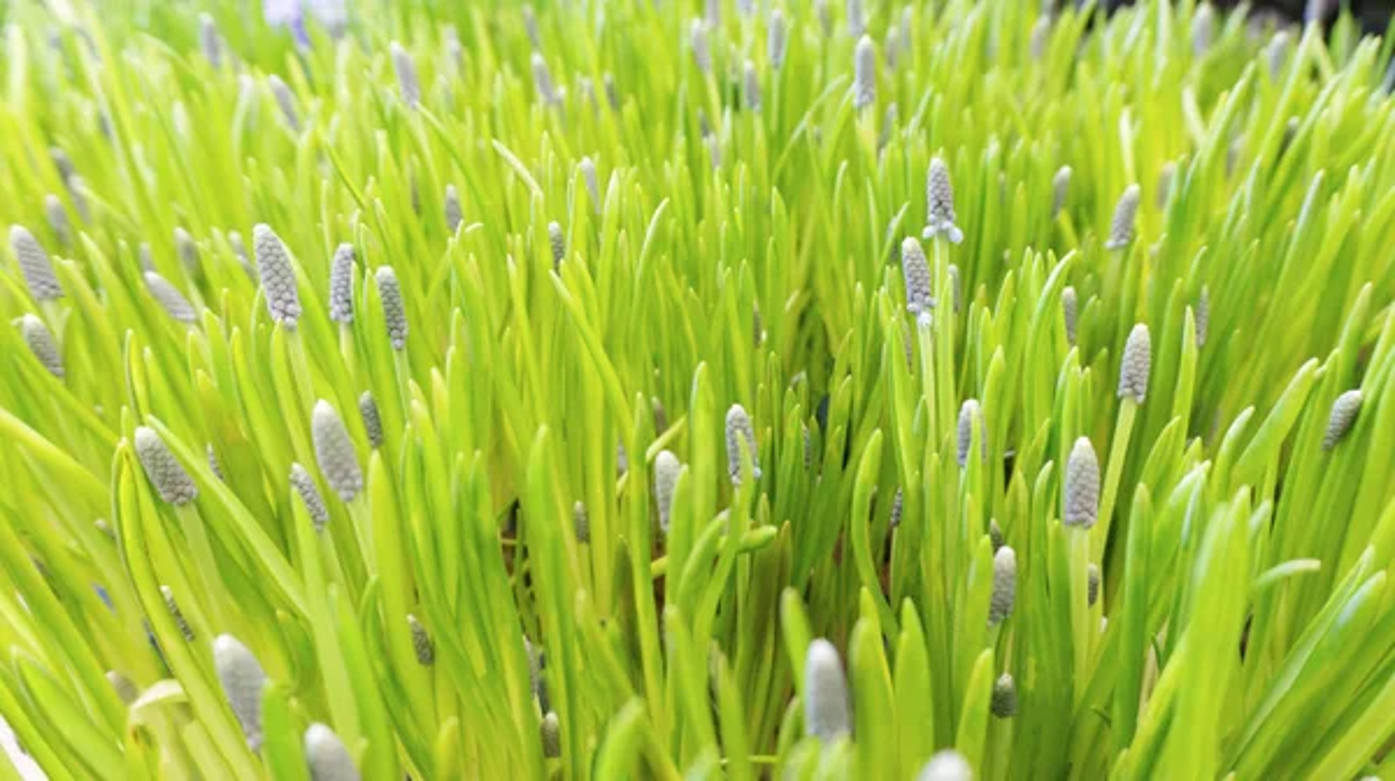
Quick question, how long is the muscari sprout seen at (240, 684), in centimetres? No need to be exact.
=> 2 centimetres
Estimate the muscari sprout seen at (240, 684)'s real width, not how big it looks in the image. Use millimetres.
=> 8 millimetres
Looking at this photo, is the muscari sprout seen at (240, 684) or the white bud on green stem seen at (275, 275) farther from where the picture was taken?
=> the white bud on green stem
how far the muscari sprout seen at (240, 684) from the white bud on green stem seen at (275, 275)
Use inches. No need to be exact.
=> 4 inches
